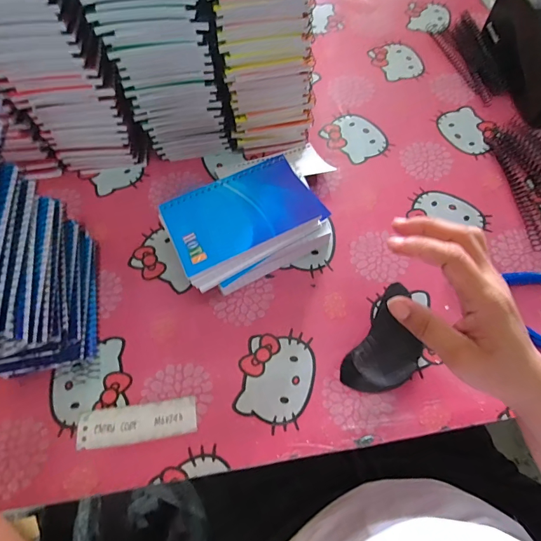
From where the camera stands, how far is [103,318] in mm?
404

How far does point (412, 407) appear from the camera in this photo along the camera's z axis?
356 mm

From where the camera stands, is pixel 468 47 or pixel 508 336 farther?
pixel 468 47

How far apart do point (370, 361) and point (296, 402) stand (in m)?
0.082

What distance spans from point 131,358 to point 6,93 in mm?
288

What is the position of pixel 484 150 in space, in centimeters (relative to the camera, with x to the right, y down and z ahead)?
(27.9, -15.7, 45.2)

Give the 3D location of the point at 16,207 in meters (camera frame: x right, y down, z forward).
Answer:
(-0.196, -0.050, 0.300)

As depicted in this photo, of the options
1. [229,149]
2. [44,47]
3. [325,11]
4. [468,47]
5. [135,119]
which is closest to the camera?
[44,47]

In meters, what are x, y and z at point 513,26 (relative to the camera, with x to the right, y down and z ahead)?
(0.335, -0.337, 0.462)

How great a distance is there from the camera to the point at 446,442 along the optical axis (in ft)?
1.401

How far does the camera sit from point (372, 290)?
0.397 m

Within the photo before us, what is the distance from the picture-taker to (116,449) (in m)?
0.360

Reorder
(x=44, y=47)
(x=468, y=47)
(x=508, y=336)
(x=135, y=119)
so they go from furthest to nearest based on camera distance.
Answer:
(x=468, y=47)
(x=135, y=119)
(x=44, y=47)
(x=508, y=336)

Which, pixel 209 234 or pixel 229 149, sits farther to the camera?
pixel 229 149

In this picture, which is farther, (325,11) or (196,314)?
(325,11)

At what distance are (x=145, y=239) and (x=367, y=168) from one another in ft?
0.929

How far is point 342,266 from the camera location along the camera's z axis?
0.410m

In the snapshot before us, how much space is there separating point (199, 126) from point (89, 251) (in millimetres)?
186

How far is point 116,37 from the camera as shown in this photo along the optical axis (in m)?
0.322

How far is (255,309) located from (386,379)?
0.148 metres

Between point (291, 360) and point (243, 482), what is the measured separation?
0.167m

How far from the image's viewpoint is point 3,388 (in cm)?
38.3

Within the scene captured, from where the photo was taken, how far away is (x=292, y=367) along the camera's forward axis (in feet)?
1.232
